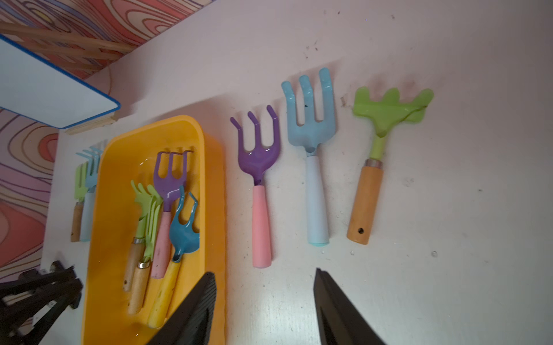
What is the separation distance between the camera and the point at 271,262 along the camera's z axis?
26.7 cm

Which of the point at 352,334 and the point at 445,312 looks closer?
the point at 352,334

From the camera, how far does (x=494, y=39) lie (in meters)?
0.21

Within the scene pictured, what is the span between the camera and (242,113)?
12.82 inches

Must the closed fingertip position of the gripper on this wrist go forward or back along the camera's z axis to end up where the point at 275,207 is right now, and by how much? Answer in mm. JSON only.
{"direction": "forward", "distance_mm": 182}

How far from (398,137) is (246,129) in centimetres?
21.1

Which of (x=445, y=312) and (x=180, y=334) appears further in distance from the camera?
(x=445, y=312)

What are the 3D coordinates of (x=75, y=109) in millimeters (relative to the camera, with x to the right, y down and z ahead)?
(-399, -123, 401)

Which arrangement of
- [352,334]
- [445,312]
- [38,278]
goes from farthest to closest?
[38,278], [445,312], [352,334]

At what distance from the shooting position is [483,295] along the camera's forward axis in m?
0.18

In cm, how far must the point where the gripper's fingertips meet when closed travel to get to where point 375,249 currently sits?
18.1

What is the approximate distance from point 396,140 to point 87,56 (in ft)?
2.37

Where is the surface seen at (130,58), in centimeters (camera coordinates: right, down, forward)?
(-35.0, -27.0, 49.0)

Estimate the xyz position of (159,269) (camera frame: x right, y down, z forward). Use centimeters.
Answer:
(-18.1, 15.2, 32.3)

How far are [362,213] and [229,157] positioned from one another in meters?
0.21

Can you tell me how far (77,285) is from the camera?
10.65 inches

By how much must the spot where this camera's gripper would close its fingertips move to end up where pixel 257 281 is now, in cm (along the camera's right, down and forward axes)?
(-1.5, 9.1, 17.5)

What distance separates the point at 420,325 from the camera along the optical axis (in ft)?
0.65

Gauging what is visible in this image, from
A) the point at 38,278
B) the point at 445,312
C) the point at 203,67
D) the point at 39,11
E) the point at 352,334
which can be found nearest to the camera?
the point at 352,334

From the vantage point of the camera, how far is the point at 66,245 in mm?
467

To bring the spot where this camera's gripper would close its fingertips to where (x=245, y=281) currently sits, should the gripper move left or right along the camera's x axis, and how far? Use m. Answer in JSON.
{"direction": "left", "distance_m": 0.033}

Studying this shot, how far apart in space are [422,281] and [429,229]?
0.168 feet

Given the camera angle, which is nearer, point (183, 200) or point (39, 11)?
point (183, 200)

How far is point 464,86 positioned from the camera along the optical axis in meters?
0.21

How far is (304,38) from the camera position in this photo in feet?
1.00

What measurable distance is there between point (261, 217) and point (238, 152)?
0.10 metres

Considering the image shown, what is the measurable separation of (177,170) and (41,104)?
315 millimetres
